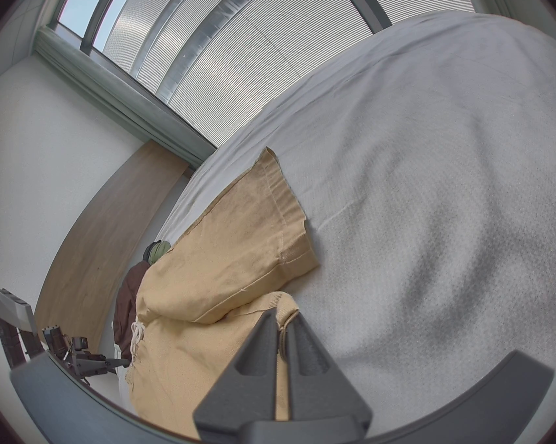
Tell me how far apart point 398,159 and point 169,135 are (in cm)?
142.1

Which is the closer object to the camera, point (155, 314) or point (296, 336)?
point (296, 336)

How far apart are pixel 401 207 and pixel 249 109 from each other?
1.22m

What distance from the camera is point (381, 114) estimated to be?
139mm

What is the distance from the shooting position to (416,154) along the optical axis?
0.09m

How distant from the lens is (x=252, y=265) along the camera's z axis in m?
0.12

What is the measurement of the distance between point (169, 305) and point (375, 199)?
0.22 m

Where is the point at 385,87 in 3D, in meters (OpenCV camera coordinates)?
(0.138, -0.173, 0.160)

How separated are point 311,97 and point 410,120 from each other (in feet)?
0.99

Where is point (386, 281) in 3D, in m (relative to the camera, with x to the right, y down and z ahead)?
(0.054, 0.030, 0.073)

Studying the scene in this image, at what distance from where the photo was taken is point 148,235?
0.89 metres

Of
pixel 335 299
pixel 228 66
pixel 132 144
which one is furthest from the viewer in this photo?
pixel 132 144

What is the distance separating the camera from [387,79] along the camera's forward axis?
16.6cm

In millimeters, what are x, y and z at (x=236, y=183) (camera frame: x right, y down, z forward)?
(-75, -69, 301)

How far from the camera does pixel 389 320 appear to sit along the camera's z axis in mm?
63

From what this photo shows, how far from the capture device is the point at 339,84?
0.27 metres

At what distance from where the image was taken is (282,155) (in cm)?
24.6

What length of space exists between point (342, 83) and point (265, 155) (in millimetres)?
218

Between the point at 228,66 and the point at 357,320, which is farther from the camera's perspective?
the point at 228,66

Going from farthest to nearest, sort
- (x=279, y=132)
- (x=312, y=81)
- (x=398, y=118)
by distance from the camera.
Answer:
(x=312, y=81), (x=279, y=132), (x=398, y=118)

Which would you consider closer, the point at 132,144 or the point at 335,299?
the point at 335,299

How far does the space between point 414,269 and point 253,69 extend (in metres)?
1.22

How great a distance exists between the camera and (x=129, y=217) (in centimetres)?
83.0
